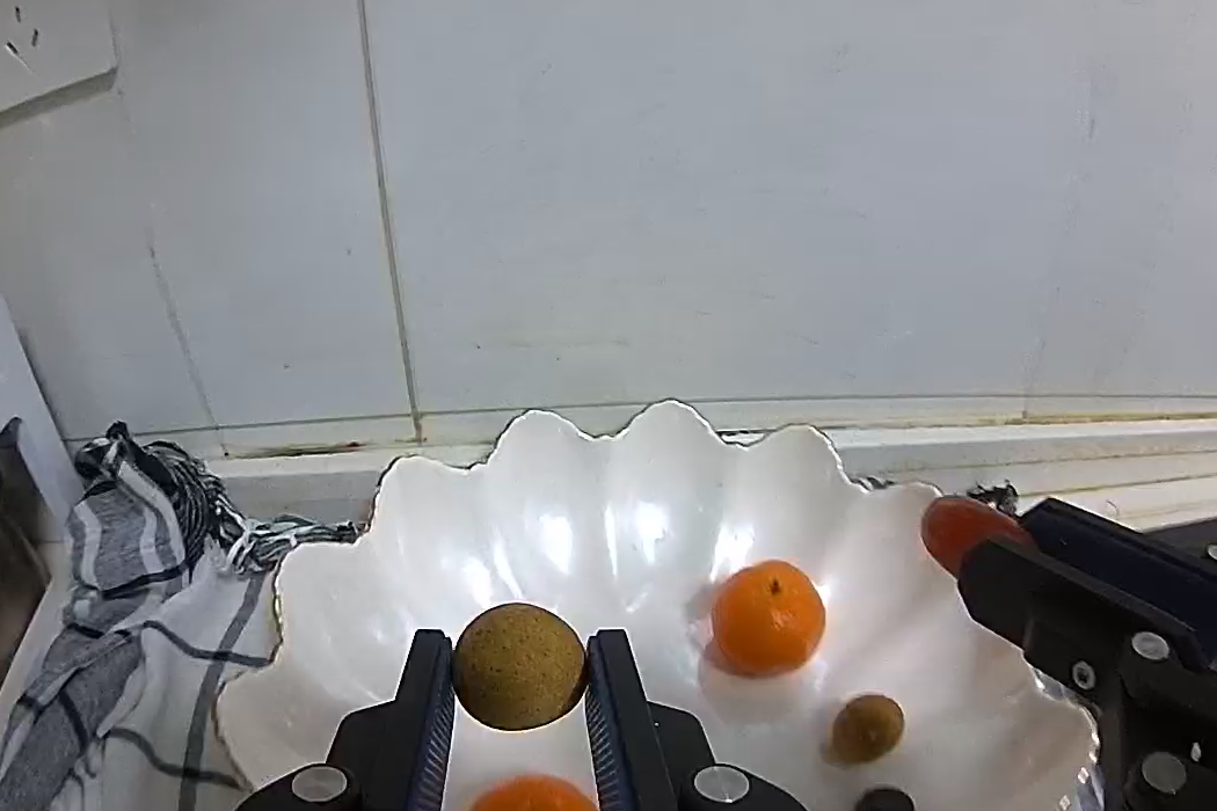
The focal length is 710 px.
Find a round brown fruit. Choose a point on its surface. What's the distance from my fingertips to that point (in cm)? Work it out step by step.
Where the fingertips would meet: pixel (516, 653), depth ≈ 13.1 cm
Round brown fruit: pixel (522, 667), depth ≈ 11.0 cm
Forward = object depth − fingertip depth = 11.0 − 13.1 = -2.1 cm
Right of the fingertips ≈ 0.1 cm
Down from the fingertips ≈ -0.3 cm
Distance = √(forward² + right² + down²) = √((-2.1)² + 0.1² + (-0.3)²) = 2.1 cm
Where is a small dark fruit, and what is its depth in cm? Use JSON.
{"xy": [883, 806], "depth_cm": 20.5}
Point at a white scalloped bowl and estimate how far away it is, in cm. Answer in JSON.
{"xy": [620, 494], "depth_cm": 31.3}
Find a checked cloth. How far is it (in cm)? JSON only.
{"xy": [99, 691], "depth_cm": 25.7}
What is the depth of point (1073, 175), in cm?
24.9
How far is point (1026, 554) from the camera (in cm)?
10.6
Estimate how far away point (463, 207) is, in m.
0.275
